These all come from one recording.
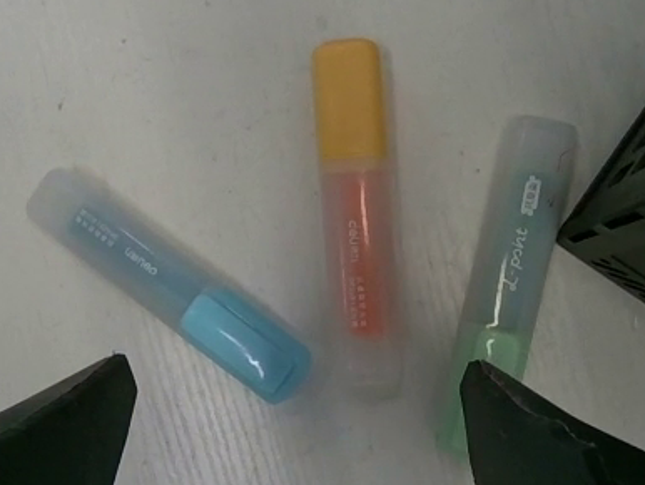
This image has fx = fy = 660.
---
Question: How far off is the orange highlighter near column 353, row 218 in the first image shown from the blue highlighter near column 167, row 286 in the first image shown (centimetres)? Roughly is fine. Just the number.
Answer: 7

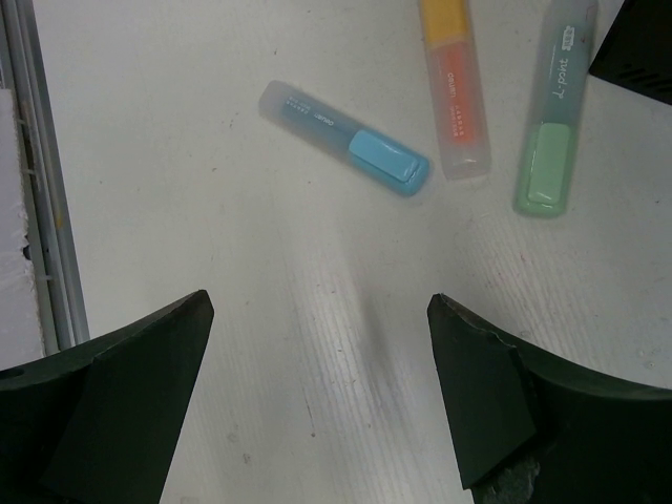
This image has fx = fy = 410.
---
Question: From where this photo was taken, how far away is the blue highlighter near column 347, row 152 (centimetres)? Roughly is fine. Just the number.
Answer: 24

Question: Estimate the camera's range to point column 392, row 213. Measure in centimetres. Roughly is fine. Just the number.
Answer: 24

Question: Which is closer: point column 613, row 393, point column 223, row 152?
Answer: point column 613, row 393

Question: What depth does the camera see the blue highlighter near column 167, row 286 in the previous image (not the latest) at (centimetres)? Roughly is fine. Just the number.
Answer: 23

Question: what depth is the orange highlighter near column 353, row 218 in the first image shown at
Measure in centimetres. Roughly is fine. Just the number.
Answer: 22

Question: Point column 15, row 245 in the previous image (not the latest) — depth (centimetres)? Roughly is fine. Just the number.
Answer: 25

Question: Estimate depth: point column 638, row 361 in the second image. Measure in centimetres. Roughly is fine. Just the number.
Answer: 20

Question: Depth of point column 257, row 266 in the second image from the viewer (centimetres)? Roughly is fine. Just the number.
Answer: 27

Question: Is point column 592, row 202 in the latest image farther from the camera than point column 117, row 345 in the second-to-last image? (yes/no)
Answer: No

